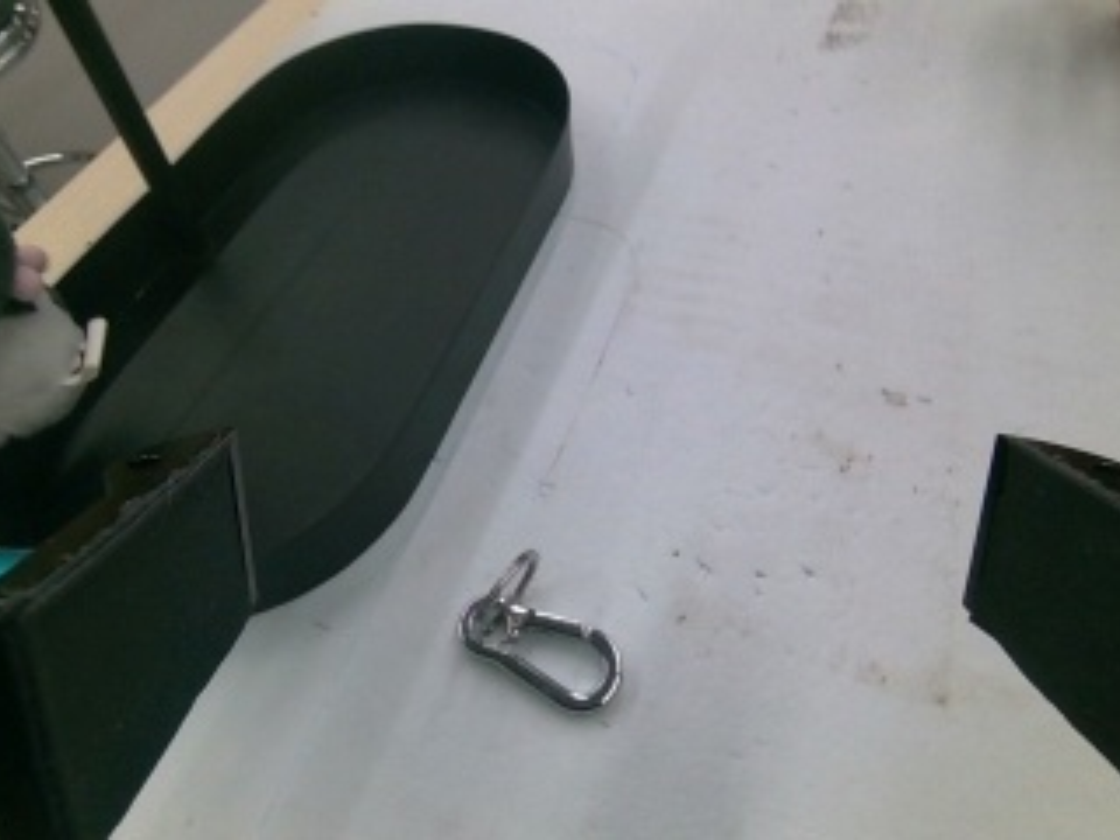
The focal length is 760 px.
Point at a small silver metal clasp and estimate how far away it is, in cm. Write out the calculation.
Location: (498, 617)
Endpoints: (490, 588), (603, 701)
Size in pixels = √((603 − 490)² + (701 − 588)²) = 160 px
Real size ≈ 4.4 cm
Distance = focal length × real size ÷ size in pixels = 760 × 4.4 ÷ 160 = 20.9 cm
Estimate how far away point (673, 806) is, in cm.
18.9
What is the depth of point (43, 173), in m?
1.26
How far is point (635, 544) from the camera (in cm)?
23.2
